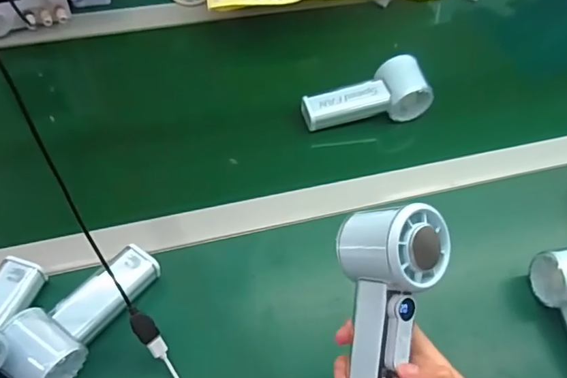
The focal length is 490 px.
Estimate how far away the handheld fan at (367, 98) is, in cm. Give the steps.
Edges: (309, 130), (426, 78)
True span ≈ 15.1 cm
Span in pixels = √((426 − 309)² + (130 − 78)²) = 128 px
Distance = focal length × true span ÷ span in pixels = 490 × 15.1 ÷ 128 = 57.8 cm
